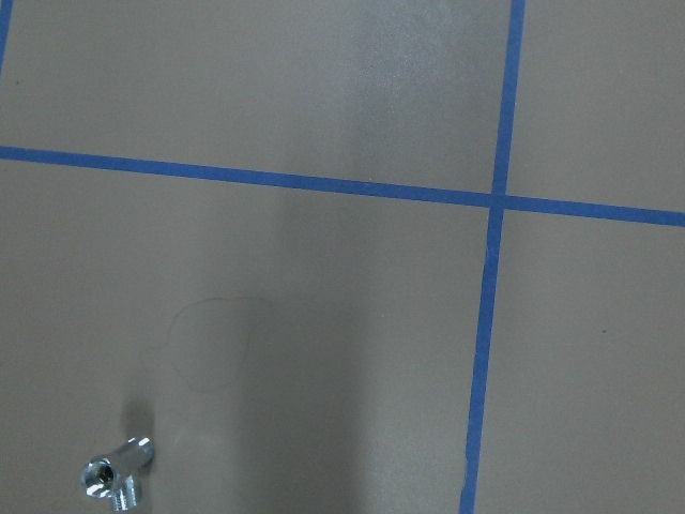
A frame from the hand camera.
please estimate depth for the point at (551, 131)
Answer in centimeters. Approximately 35.7 cm
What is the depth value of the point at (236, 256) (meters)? Approximately 0.369 m
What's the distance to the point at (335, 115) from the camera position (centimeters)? Approximately 36.9 cm
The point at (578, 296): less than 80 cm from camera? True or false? True
